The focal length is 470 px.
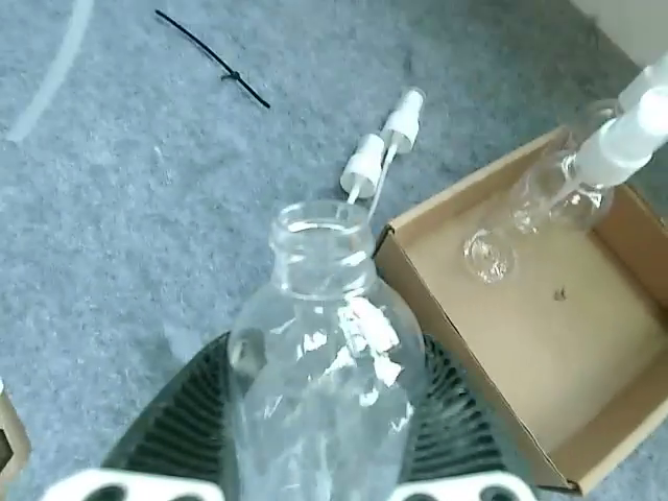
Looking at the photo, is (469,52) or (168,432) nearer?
(168,432)

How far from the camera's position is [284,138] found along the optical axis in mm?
307

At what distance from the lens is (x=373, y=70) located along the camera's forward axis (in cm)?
34.5

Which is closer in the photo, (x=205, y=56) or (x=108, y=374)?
(x=108, y=374)

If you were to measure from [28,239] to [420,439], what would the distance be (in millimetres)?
247

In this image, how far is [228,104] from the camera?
0.310m

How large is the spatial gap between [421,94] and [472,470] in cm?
27.9

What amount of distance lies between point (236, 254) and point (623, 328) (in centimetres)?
24.1

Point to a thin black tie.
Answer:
(235, 75)

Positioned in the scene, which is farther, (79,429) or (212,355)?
(79,429)

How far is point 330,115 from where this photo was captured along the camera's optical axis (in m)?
0.321

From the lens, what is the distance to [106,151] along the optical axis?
0.920ft

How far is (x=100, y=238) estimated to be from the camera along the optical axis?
0.259m

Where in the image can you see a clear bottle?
(314, 271)

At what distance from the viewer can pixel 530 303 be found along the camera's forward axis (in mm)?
290

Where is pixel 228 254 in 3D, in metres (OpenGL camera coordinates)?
(-0.067, -0.002, -0.268)

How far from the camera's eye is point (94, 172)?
0.274m

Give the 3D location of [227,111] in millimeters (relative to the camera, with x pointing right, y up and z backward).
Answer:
(-78, 91, -308)

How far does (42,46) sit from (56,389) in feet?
0.726
